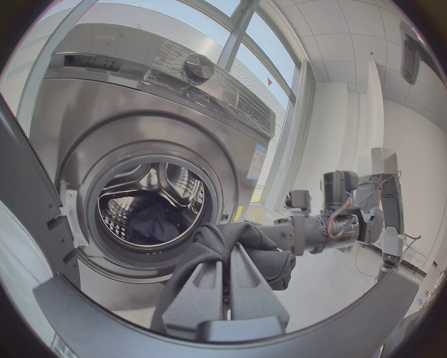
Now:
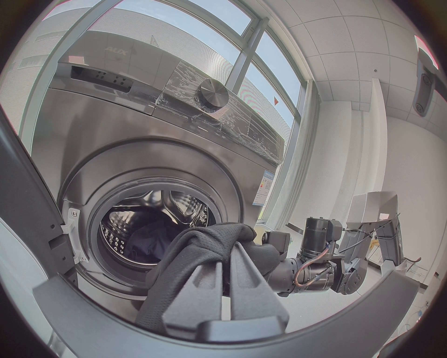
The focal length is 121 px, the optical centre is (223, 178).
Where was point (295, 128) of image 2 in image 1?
[291, 108]
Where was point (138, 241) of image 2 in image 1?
[138, 225]
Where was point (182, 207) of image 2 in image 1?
[179, 190]
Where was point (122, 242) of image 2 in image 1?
[123, 229]
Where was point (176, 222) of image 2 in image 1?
[174, 205]
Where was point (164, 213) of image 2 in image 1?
[162, 196]
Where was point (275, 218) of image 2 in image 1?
[274, 198]
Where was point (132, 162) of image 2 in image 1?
[124, 137]
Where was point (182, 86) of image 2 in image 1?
[168, 61]
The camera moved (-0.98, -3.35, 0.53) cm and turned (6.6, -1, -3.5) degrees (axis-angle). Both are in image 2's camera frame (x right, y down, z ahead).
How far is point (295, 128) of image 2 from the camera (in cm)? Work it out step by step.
Match in image 1: (291, 108)
Lens distortion: too large to triangulate
Depth: about 181.6 cm
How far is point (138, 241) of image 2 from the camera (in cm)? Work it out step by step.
Match in image 1: (138, 225)
Lens distortion: too large to triangulate
Depth: about 35.2 cm
